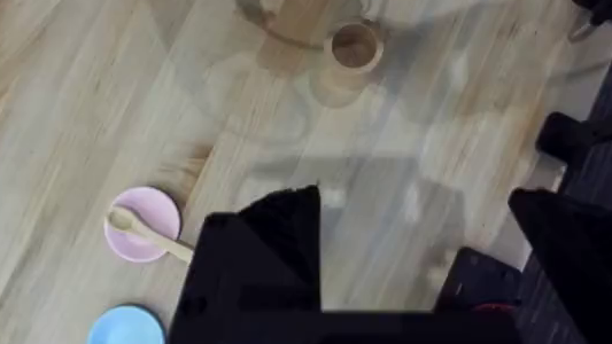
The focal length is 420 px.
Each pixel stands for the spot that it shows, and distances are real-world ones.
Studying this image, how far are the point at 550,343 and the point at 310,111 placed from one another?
1131 millimetres

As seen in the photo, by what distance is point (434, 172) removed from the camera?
45.0 centimetres

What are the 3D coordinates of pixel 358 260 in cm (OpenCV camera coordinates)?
(5.7, 9.5, 44.7)

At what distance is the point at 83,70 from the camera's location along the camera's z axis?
1.545 ft

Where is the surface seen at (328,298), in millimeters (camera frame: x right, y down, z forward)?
(25, 135, 446)

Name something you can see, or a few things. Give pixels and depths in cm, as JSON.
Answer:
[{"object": "blue plate", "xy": [125, 337], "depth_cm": 44.6}, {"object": "pink plate", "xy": [152, 208], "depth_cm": 45.1}]

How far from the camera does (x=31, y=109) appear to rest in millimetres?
471

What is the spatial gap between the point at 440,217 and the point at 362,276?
0.106 meters

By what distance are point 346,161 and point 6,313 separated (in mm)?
397

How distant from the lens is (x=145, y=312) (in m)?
0.441

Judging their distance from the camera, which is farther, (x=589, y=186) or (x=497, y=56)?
(x=589, y=186)

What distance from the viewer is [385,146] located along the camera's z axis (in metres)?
0.453

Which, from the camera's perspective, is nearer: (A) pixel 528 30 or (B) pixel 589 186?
(A) pixel 528 30

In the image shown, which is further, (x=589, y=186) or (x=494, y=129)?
(x=589, y=186)

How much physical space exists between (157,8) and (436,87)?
0.323m

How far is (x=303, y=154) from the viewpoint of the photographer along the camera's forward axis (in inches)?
17.93

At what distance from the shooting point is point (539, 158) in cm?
44.7

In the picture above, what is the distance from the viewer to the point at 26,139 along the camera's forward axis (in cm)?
46.9
